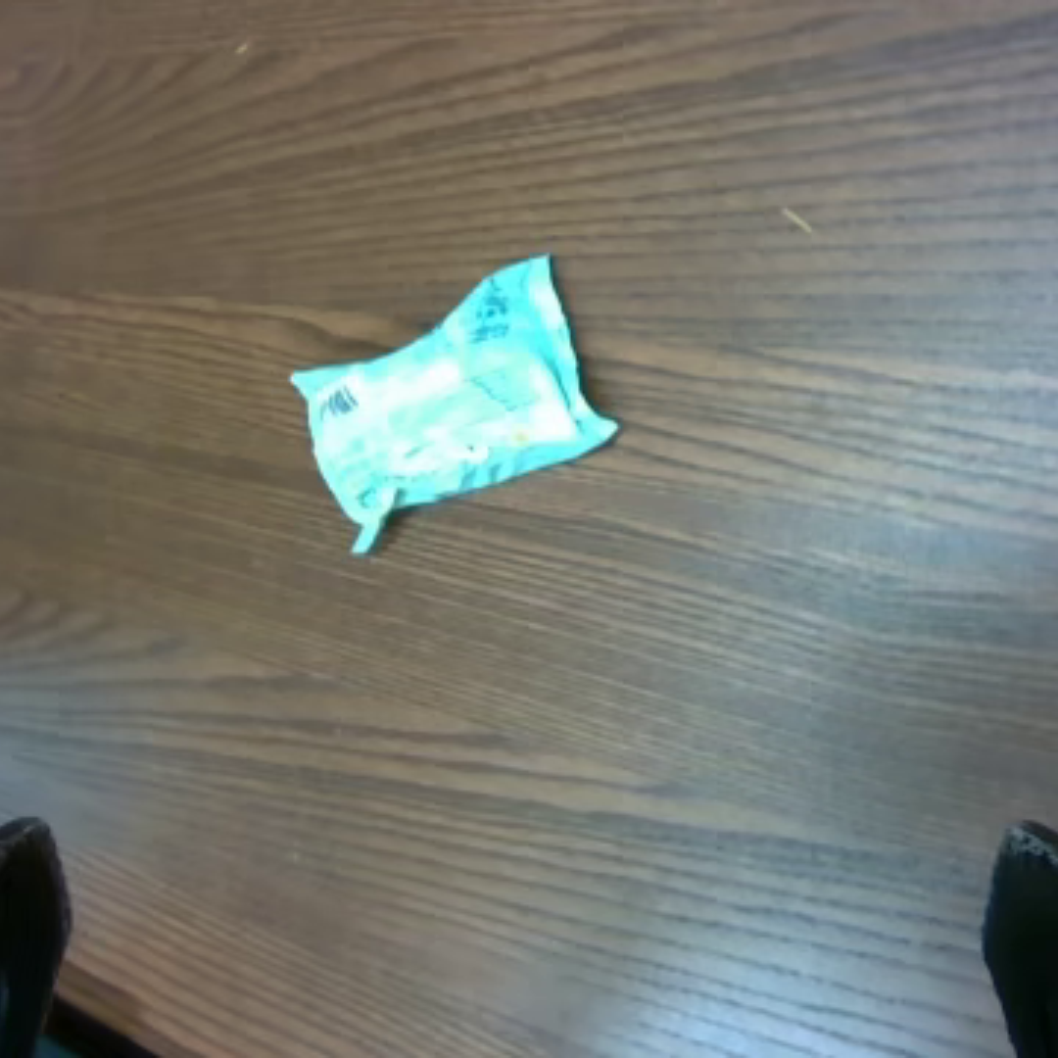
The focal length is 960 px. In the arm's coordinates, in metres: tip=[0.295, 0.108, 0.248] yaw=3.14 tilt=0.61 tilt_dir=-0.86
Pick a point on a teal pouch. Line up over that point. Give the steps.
Teal pouch: at (459, 412)
Where the gripper would land: (836, 637)
Gap right in the picture ≈ -0.130 m
Gap up in the picture ≈ 0.082 m
Picture right, in the arm's axes = (cos(yaw), sin(yaw)) = (cos(3.14), sin(3.14)) = (-1.000, 0.002)
Picture up, in the arm's axes = (-sin(yaw), cos(yaw)) = (-0.002, -1.000)
Move = gap right * picture right + gap up * picture up = -0.130 * (-1.000, 0.002) + 0.082 * (-0.002, -1.000) = (0.130, -0.082) m
Goal = tip + move = (0.295, 0.108) + (0.130, -0.082) = (0.425, 0.026) m
Length of the move = sqrt(0.130^2 + (-0.082)^2) = 0.154 m
Lined up already (within 0.02 m)? 0.154 >= 0.02, so no
